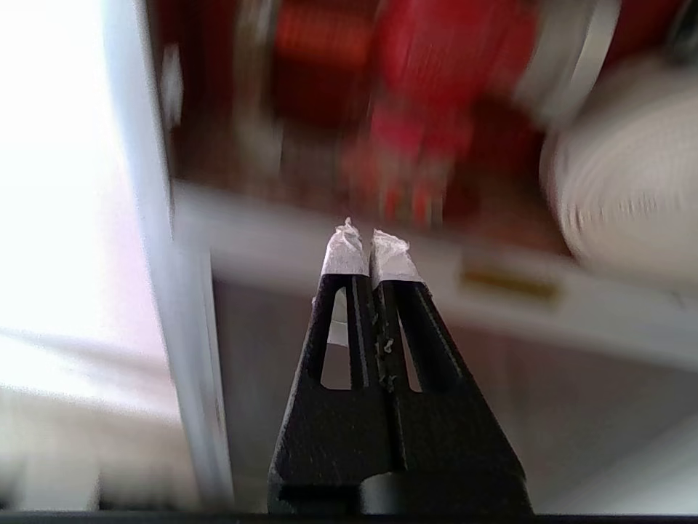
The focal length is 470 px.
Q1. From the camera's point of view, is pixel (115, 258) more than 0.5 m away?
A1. Yes.

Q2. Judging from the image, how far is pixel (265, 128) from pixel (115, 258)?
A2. 0.532 m.

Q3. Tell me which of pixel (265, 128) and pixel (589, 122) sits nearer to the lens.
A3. Pixel (589, 122).

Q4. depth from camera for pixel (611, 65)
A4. 0.396 m.

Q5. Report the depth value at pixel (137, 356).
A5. 1.075 m.

